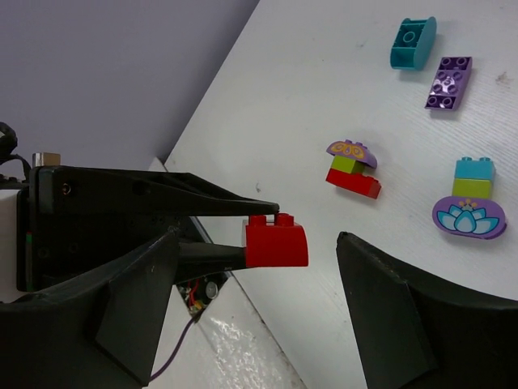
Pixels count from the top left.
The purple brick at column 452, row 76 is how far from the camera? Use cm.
~35.9 centimeters
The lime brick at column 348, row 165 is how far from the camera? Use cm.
~41.4 centimeters
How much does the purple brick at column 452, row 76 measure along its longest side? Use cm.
~6.1 centimeters
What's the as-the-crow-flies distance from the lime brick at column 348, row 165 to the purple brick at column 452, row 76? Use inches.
~6.0 inches
